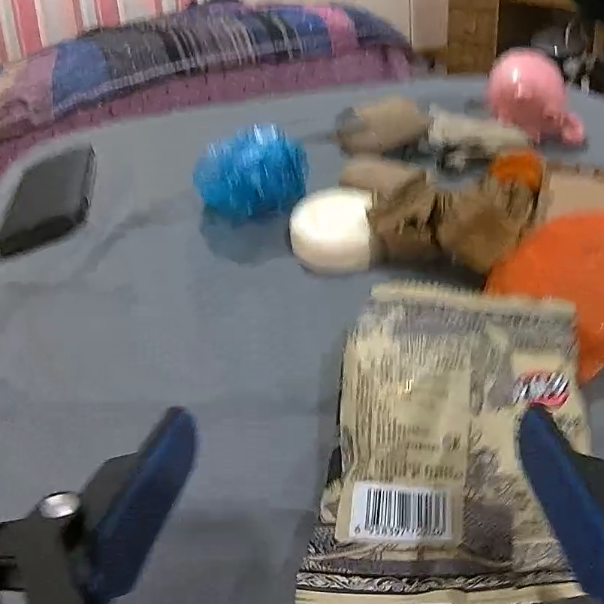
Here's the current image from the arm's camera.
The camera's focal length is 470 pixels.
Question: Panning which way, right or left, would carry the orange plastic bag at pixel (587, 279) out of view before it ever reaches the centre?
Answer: left

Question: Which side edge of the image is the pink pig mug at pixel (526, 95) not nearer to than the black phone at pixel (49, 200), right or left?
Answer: left

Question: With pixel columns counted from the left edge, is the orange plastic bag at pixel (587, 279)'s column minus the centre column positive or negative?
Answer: positive

